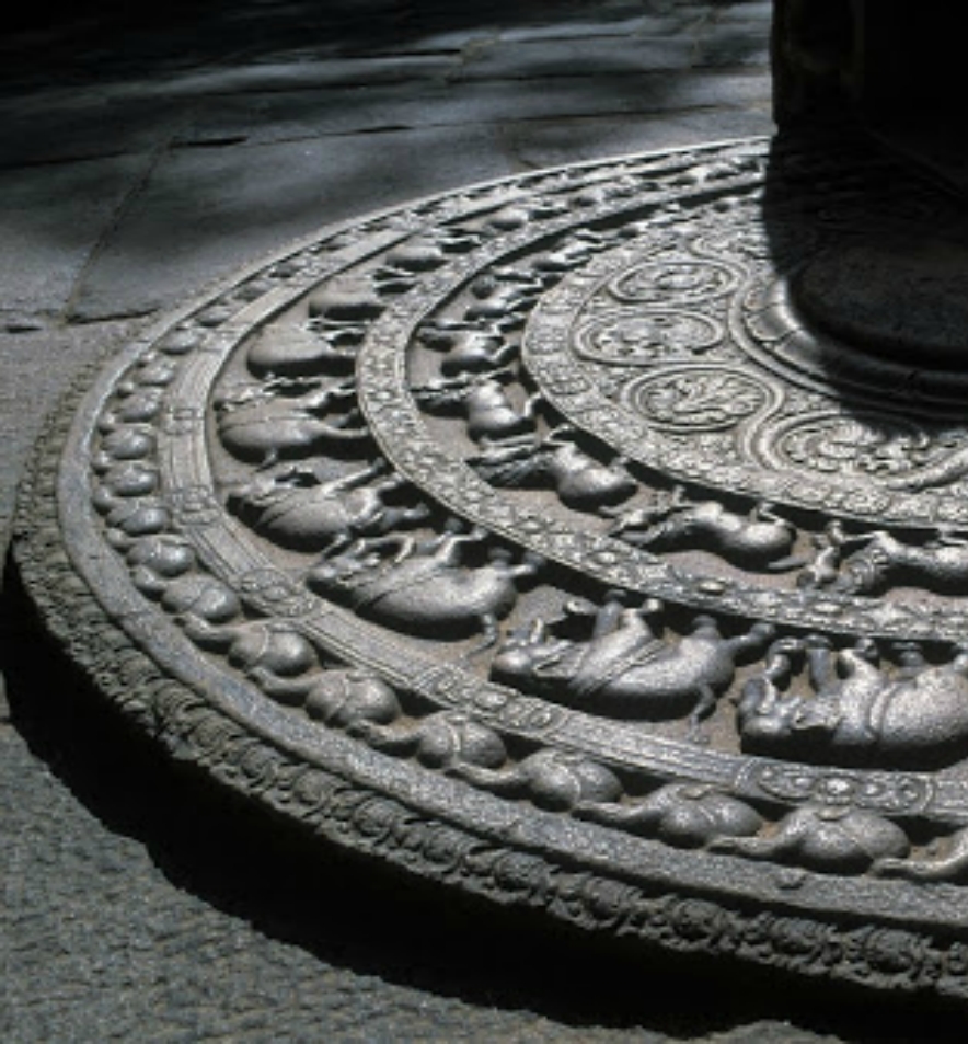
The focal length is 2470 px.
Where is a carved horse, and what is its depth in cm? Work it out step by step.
Pixel: (627, 664)
Edge pixels: (492, 666), (759, 646)
Apparent span = sqrt((759 - 492)**2 + (666 - 646)**2) = 268 px
Real span ~ 25.0 cm
Depth = focal length * real span / apparent span = 2470 * 25.0 / 268 = 230.4 cm
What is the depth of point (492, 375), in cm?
299.0
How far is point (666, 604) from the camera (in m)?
2.409
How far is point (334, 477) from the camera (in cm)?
274.8
